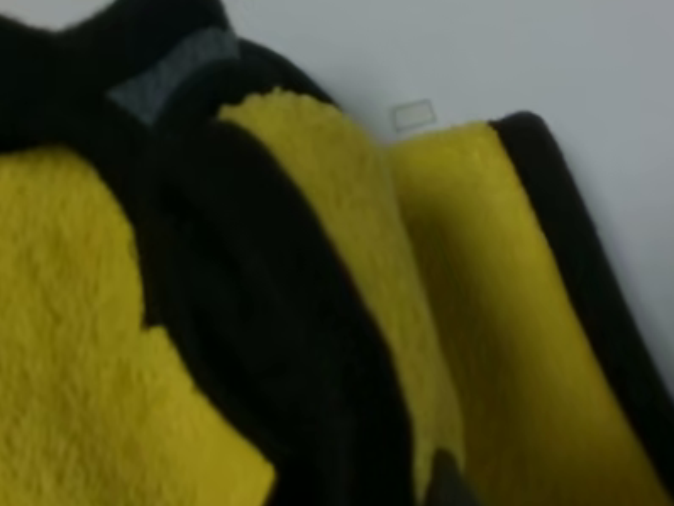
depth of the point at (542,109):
22 centimetres
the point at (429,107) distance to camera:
22 centimetres
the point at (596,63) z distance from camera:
22 centimetres
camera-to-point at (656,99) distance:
22 centimetres
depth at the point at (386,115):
22 centimetres
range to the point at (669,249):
21 centimetres
